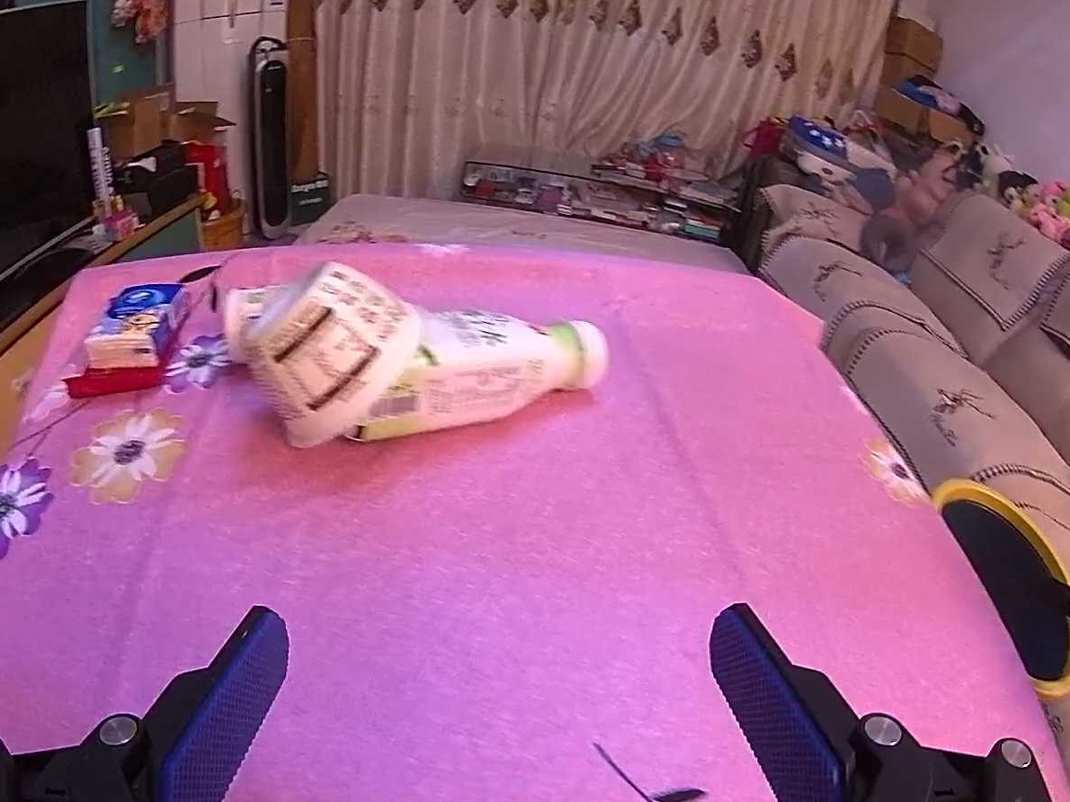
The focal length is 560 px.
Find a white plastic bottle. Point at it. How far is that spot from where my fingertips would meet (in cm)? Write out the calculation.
Where the fingertips would meet: at (491, 610), depth ≈ 13.1 cm
White plastic bottle: at (489, 378), depth ≈ 26.1 cm
Forward = object depth - fingertip depth = 26.1 - 13.1 = 13.0 cm
Right of the fingertips ≈ -0.1 cm
Down from the fingertips ≈ -7.6 cm
Total distance = √(forward² + right² + down²) = √(13.0² + (-0.1)² + (-7.6)²) = 15.1 cm
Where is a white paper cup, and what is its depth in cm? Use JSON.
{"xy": [327, 351], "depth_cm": 22.0}
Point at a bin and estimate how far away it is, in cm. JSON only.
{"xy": [957, 495], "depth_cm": 37.1}
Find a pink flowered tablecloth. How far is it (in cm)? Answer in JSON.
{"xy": [498, 522], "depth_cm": 24.4}
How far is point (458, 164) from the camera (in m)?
2.463
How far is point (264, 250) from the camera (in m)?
0.378
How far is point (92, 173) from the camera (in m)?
1.286
